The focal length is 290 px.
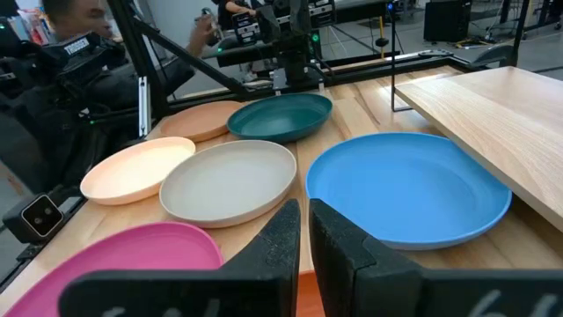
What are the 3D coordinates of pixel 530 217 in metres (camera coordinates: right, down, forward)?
(0.239, 0.055, 0.268)

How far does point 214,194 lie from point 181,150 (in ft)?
0.607

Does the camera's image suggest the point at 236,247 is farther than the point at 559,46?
No

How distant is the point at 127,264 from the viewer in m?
0.297

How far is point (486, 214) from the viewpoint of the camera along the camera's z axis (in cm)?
25.4

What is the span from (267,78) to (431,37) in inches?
144.22

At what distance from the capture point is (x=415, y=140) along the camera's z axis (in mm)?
373

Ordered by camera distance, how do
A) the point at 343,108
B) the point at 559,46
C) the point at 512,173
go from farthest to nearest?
1. the point at 559,46
2. the point at 343,108
3. the point at 512,173

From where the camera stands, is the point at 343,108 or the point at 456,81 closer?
the point at 456,81

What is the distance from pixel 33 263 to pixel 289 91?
1.836ft

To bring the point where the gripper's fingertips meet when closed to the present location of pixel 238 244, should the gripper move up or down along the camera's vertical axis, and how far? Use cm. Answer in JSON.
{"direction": "down", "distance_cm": 7.1}

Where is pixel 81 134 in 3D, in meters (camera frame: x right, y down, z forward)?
(-0.513, -0.066, 0.732)

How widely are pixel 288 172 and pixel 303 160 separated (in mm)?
37

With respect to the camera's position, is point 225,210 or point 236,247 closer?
point 236,247

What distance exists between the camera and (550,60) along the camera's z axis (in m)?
2.685

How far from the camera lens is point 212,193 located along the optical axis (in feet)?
1.298

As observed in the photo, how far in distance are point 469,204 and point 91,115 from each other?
2.675 feet

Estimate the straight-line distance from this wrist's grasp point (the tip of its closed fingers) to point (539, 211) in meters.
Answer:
0.226

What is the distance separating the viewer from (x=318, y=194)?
1.079 ft

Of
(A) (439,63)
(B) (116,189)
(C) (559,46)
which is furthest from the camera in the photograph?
(C) (559,46)

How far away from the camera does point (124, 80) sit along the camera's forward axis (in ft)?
2.547

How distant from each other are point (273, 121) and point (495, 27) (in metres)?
4.147

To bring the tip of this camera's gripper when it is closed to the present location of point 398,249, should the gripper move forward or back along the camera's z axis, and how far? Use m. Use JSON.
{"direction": "forward", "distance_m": 0.138}

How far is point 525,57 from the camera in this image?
2.859 m

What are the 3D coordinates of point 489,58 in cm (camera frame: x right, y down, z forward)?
(43.6, -21.0, 58.6)

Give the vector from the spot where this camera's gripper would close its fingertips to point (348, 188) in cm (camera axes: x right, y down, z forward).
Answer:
(7.4, 1.7, 23.8)

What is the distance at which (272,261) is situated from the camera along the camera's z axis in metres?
0.061
